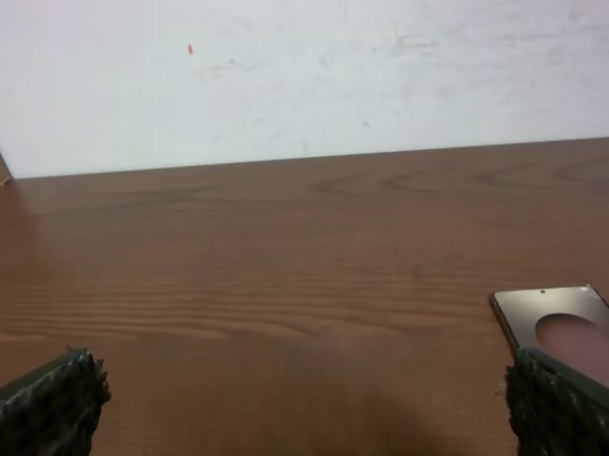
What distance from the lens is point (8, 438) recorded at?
6.1 centimetres

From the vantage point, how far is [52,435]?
74 millimetres

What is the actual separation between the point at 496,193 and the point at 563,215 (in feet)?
0.241

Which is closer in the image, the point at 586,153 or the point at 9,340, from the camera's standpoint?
the point at 9,340

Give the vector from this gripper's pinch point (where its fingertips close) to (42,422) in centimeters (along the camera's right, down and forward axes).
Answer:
(-4.2, 0.0, -2.6)

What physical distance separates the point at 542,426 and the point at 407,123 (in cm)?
53.5

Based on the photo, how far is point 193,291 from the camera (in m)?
0.379

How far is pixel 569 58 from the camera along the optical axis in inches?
20.47

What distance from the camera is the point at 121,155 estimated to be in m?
0.625

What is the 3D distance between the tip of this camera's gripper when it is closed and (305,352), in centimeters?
21.9

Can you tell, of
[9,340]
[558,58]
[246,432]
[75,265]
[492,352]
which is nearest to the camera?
[246,432]

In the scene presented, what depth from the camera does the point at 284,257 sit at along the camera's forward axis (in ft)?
1.343

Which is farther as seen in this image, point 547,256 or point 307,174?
point 307,174

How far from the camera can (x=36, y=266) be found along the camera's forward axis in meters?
0.440

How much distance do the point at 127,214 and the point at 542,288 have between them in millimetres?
462

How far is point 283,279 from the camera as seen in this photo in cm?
38.1

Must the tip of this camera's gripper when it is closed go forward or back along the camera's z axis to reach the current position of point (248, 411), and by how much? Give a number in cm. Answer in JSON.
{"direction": "forward", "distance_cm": 17.5}

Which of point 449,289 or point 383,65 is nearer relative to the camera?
point 449,289

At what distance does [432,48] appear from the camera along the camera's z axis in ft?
1.710

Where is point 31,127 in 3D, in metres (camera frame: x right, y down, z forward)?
(-0.415, -0.153, 0.611)

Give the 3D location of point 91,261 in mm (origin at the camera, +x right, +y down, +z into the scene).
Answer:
(-229, 36, 436)

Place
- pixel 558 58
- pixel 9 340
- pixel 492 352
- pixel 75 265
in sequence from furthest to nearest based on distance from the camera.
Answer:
pixel 558 58, pixel 75 265, pixel 9 340, pixel 492 352

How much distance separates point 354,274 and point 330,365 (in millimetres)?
104

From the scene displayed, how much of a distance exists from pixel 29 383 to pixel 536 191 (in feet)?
1.655

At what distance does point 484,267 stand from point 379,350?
13.3 cm

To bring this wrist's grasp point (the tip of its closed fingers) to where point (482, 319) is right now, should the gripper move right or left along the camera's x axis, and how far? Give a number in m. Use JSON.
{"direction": "right", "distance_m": 0.139}

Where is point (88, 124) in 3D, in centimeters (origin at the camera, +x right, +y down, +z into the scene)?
(-32.2, -15.4, 60.2)
